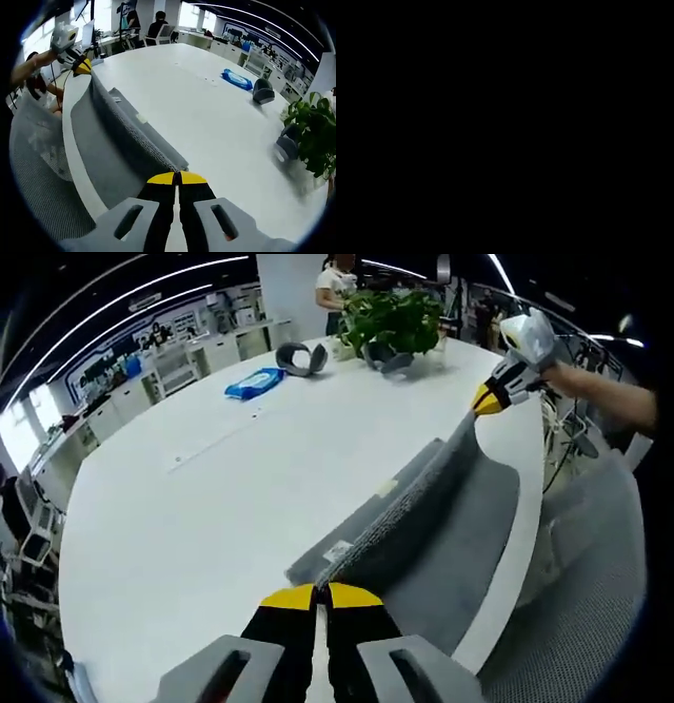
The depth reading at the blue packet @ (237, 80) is 46.8cm.
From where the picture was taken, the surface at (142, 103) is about 31.9cm away.
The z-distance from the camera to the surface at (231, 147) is 25.0cm.
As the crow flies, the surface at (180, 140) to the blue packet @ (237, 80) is 45.6cm.
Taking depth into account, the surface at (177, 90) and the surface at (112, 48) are 280.7cm apart.
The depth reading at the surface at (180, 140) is 25.2cm.
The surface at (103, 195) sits 14.4cm from the camera.
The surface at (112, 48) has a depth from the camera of 196.6cm.
